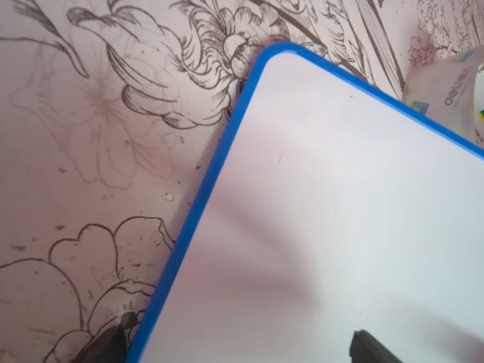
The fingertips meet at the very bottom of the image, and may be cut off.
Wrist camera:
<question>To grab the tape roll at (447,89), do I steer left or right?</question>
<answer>right</answer>
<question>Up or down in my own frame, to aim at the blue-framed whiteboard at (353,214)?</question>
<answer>up</answer>
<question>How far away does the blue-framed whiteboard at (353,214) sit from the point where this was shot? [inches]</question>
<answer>approximately 5.2 inches</answer>
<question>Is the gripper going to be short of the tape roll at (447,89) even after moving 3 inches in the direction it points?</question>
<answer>yes</answer>
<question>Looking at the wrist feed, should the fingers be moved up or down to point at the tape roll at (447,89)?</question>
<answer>up</answer>
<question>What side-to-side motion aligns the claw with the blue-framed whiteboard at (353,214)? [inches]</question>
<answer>right 2.4 inches</answer>
